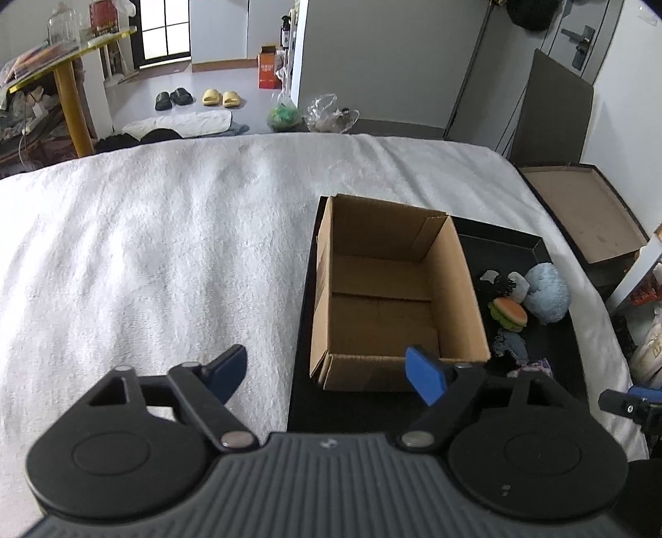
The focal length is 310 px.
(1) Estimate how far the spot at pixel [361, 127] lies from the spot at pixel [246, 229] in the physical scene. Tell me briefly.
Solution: 126.3 cm
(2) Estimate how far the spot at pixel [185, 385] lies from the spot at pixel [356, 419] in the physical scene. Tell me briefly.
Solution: 23.2 cm
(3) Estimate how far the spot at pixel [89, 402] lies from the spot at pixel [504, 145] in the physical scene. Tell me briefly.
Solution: 155.1 cm
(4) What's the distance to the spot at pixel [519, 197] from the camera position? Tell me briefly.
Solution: Close to 55.3 cm.
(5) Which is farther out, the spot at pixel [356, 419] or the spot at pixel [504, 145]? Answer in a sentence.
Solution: The spot at pixel [504, 145] is further.
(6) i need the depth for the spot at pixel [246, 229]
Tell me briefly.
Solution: 42.0 cm or so.
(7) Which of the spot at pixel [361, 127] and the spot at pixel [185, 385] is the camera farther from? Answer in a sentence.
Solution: The spot at pixel [361, 127] is the more distant one.
